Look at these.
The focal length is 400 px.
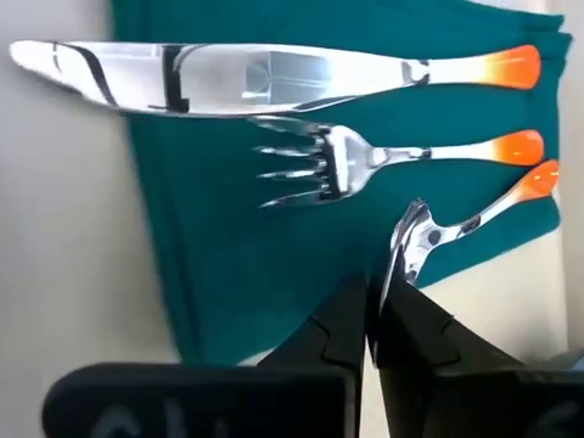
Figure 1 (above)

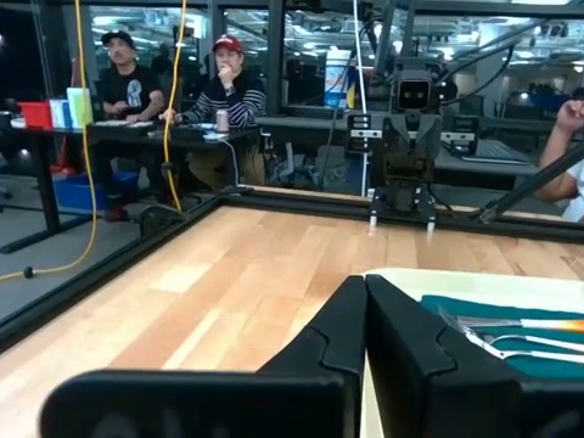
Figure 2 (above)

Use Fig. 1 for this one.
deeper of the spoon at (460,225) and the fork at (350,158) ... The spoon
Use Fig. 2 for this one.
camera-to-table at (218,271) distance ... 55 cm
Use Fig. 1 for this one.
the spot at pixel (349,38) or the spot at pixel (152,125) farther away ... The spot at pixel (349,38)
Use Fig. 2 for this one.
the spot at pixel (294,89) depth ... 135 cm
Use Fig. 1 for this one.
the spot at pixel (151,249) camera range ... 10 cm
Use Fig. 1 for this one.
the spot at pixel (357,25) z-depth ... 14 cm
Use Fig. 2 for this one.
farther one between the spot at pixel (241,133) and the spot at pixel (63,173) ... The spot at pixel (63,173)
